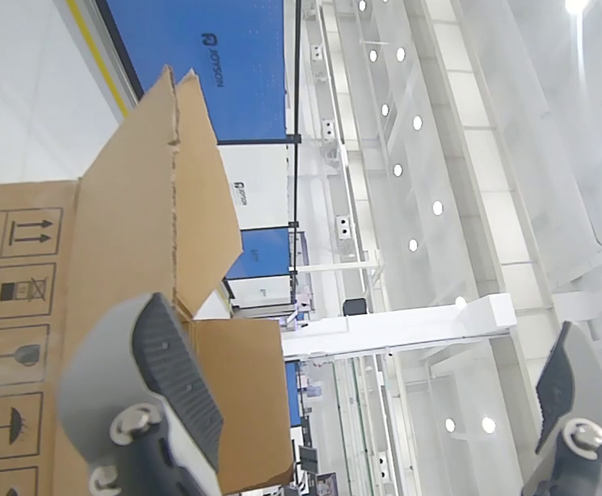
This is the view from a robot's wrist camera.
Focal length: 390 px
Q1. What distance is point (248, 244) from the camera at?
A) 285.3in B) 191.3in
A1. B

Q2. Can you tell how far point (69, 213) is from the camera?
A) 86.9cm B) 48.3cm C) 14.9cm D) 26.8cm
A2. D

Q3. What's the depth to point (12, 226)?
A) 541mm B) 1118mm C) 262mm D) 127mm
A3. C

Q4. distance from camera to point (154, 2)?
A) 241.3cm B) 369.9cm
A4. A

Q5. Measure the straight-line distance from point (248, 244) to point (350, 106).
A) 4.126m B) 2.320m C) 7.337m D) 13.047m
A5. A

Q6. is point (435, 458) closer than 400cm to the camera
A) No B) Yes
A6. A

